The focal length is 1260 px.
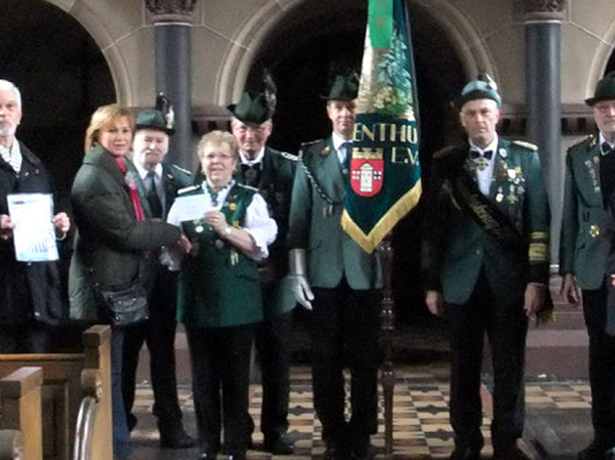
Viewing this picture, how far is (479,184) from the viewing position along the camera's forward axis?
5.37 metres

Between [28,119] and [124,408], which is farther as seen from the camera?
[28,119]

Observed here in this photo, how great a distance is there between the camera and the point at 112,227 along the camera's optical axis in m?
5.22

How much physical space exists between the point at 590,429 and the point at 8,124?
3226mm

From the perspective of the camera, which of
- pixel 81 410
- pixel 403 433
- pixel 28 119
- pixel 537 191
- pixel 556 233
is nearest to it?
pixel 81 410

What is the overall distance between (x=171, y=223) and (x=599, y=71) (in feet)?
12.6

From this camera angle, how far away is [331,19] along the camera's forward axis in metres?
10.0

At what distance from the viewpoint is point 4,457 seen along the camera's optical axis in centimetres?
279

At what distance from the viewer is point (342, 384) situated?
5570 mm

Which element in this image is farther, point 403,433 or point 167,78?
point 167,78

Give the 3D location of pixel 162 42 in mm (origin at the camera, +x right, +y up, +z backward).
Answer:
(-925, 1196, -8062)

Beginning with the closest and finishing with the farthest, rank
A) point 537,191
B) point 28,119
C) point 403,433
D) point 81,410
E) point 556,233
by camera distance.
1. point 81,410
2. point 537,191
3. point 403,433
4. point 556,233
5. point 28,119

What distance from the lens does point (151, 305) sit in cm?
580

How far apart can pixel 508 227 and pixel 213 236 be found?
126 centimetres

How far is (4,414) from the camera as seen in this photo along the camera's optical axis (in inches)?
114

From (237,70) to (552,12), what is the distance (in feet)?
6.78

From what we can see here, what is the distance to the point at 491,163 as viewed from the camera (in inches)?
213

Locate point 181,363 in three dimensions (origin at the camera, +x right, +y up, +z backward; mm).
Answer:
(-800, -848, -8037)

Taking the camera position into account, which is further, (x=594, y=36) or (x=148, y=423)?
(x=594, y=36)

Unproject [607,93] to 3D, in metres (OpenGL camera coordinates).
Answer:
(1.28, 0.58, -5.33)

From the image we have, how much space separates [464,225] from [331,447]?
45.8 inches

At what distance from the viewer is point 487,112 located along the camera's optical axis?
5341 mm

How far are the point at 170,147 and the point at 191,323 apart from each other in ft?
9.24
